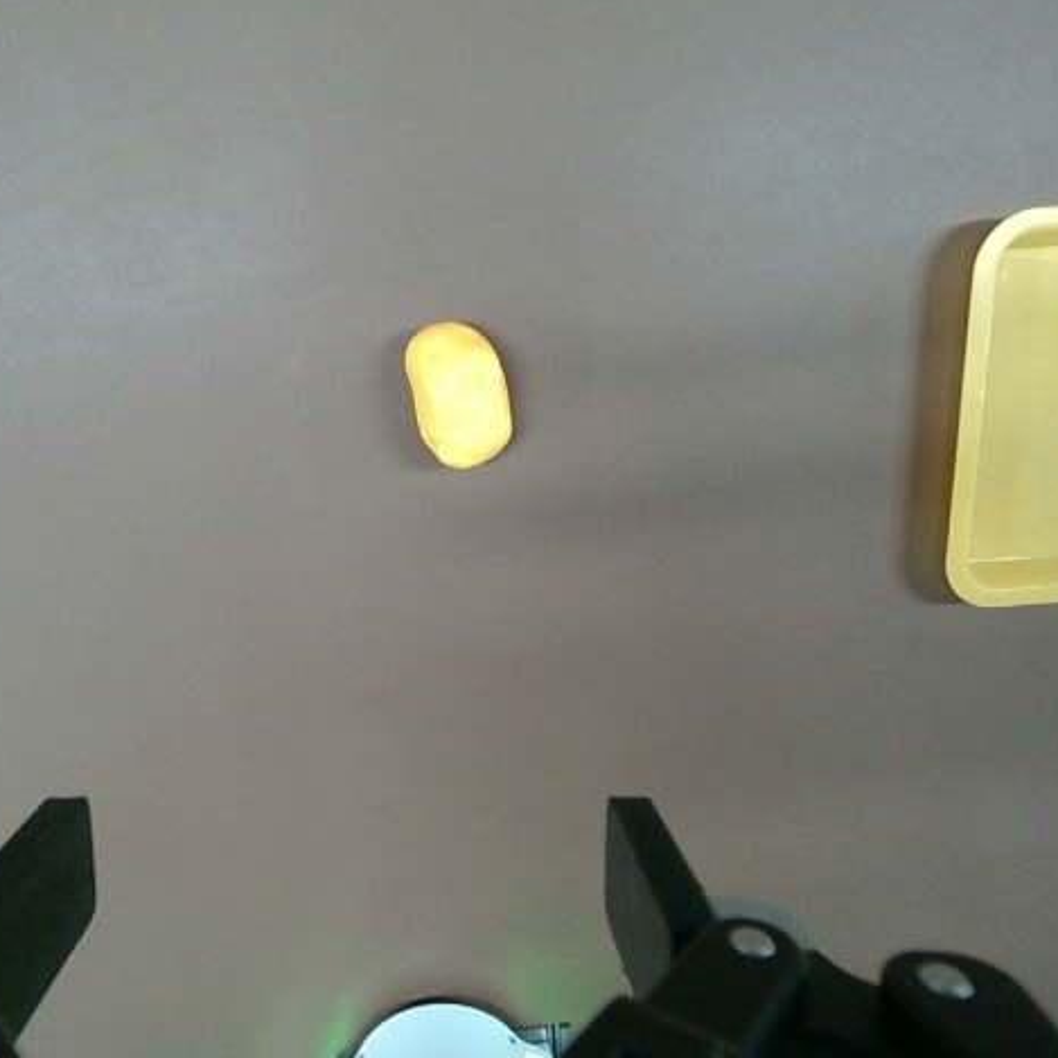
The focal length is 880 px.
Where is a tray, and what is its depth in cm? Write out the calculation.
Location: (1038, 438)
Endpoints: (1033, 210), (1033, 603)
Size in the image = 603 - 210 = 393 px
Real size ≈ 25.9 cm
Distance = focal length × real size / size in the image = 880 × 25.9 / 393 = 58.0 cm
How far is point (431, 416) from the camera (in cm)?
53.4
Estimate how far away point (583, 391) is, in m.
0.584
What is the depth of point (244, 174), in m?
0.551
